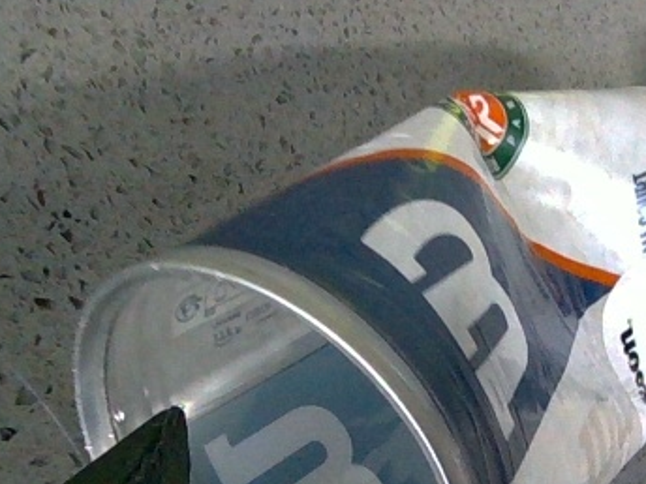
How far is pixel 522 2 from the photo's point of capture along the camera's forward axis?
0.893 ft

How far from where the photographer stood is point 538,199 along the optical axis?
0.158 meters

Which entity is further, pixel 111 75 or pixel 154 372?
pixel 111 75

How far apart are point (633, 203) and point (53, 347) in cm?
13.0

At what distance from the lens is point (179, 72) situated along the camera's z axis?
0.164 metres

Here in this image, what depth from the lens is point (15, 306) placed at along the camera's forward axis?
0.132m

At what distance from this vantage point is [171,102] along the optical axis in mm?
161

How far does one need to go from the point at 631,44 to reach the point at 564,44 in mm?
70

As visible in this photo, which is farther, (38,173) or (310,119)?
(310,119)

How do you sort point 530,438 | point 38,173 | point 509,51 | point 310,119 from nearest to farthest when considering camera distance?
point 530,438, point 38,173, point 310,119, point 509,51

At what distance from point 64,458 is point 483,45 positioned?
0.183 meters

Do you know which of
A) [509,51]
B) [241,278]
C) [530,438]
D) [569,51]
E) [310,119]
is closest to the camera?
[241,278]

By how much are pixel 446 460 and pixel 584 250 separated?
87 millimetres

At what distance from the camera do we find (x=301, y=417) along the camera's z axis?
0.135 m

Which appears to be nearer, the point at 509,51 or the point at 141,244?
the point at 141,244

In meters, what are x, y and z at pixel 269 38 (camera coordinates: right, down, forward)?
(-0.012, -0.048, 0.183)

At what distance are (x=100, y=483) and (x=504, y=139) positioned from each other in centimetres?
10.5

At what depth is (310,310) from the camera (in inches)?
3.67

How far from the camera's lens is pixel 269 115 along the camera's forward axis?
0.583ft

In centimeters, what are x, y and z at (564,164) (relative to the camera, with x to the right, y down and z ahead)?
(5.4, -1.7, 16.3)

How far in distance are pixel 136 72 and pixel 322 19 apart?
5.9 cm

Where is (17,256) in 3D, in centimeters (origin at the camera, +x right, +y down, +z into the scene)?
(-5.1, 0.3, 13.4)

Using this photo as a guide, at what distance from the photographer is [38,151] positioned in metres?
0.141
